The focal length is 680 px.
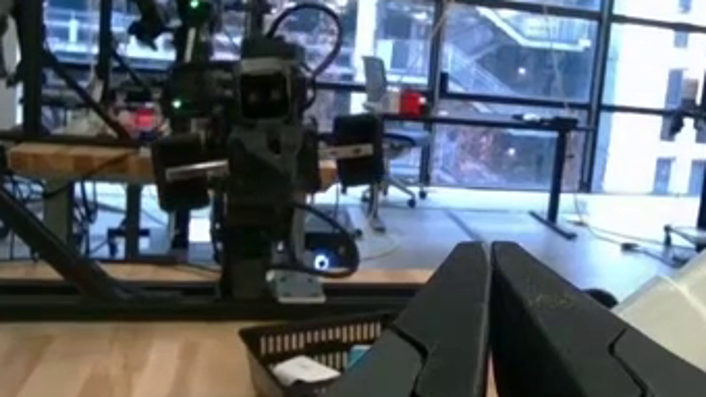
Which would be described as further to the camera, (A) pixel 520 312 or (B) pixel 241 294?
(B) pixel 241 294

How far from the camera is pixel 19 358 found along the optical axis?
639 millimetres

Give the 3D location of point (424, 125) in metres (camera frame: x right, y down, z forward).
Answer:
(0.507, -0.506, 4.625)

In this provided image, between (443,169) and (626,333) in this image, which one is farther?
(443,169)

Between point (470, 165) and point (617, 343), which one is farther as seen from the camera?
point (470, 165)

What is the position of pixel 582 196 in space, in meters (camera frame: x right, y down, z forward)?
(1.667, -0.016, 4.727)

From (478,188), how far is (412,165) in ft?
1.670

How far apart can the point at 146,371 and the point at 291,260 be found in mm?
211

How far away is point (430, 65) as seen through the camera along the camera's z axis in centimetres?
459.1

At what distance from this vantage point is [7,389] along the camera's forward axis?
58.2cm

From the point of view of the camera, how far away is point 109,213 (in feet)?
9.611

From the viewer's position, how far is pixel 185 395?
0.585m

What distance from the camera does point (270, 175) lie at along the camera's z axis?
1.856ft

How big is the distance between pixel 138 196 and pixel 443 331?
2820 millimetres

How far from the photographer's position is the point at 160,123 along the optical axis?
1.945 m

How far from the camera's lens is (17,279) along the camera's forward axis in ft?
2.536

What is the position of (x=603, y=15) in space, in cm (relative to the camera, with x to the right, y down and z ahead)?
(180.9, -132.0, 462.3)

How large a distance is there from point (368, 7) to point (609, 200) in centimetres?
214.1

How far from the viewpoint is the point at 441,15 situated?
4.518 metres

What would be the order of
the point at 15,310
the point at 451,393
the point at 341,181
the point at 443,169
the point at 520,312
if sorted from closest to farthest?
the point at 451,393 → the point at 520,312 → the point at 341,181 → the point at 15,310 → the point at 443,169

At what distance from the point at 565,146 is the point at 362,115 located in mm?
4256

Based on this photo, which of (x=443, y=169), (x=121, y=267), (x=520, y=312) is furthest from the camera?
(x=443, y=169)

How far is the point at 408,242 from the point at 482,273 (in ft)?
11.663
